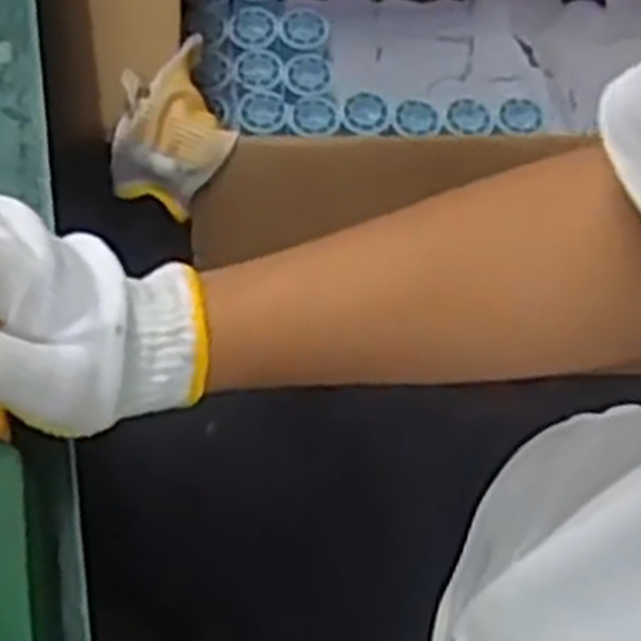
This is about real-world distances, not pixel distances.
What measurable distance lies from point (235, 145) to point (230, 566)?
0.368m

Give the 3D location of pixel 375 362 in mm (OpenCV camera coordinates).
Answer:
(23, 18, 506)

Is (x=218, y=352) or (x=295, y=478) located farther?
(x=295, y=478)

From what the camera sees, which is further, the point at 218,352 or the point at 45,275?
the point at 218,352

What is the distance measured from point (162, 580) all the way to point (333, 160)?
386 mm

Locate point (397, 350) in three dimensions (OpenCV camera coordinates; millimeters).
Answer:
(32, 13, 504)

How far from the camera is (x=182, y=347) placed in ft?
1.554

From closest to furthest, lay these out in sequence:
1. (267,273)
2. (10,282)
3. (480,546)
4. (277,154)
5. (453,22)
(10,282), (267,273), (480,546), (277,154), (453,22)

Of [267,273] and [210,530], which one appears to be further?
[210,530]

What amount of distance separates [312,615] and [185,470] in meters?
0.106

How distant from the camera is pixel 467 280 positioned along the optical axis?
1.620 feet

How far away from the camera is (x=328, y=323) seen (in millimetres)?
497

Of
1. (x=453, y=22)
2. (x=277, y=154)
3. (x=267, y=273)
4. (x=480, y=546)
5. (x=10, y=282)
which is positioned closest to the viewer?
(x=10, y=282)

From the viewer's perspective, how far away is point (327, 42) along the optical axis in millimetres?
1325

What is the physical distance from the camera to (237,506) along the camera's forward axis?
0.637 meters

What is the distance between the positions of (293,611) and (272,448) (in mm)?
92

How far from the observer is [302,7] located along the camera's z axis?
53.90 inches

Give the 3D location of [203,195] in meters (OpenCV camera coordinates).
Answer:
(-0.093, -0.099, 0.919)

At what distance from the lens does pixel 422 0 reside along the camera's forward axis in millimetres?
1447

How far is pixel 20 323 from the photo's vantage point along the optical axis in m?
0.422

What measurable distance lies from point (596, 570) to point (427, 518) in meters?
0.243

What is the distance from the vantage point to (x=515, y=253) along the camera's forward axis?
491 millimetres

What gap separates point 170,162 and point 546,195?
47.1cm
